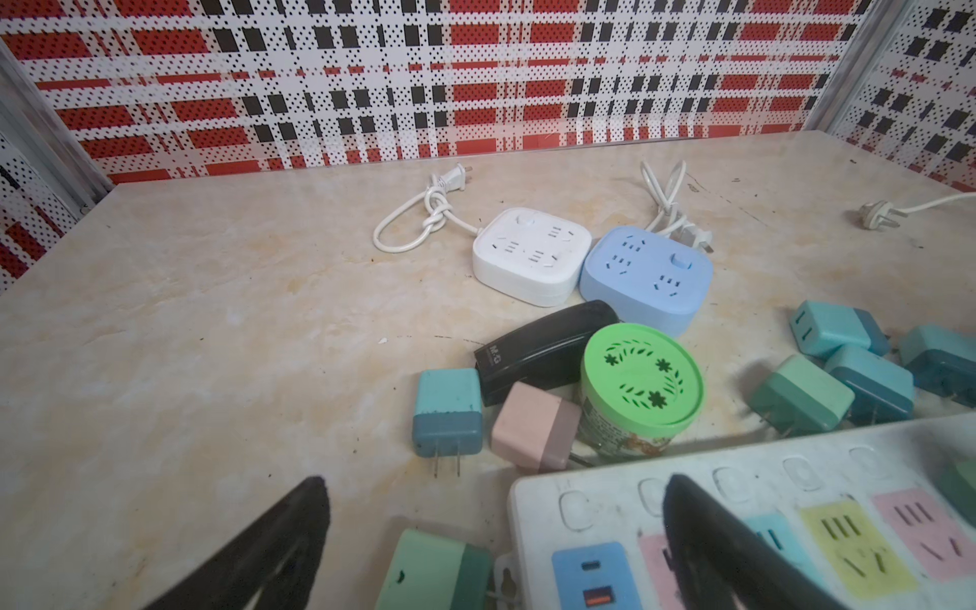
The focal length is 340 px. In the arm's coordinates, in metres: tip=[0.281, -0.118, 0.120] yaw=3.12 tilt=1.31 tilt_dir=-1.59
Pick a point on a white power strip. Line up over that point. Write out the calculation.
White power strip: at (774, 481)
Where the gripper would land: (489, 580)
Error right in the picture ≈ 0.149 m
Error up in the picture ≈ 0.038 m
Picture right, in the arm's axes = (cos(yaw), sin(yaw)) = (cos(3.12), sin(3.12)) = (-1.000, 0.022)
Picture up, in the arm's axes = (-sin(yaw), cos(yaw)) = (-0.022, -1.000)
Move = error right × picture right + error up × picture up = 0.149 × (-1.000, 0.022) + 0.038 × (-0.022, -1.000) = (-0.150, -0.035) m
Target = tip + move = (0.281, -0.118) + (-0.150, -0.035) = (0.131, -0.153) m
Distance to move = √((-0.150)² + (-0.035)²) = 0.154 m
Lined up to begin with (within 0.02 m)? 0.154 ≥ 0.02, so no
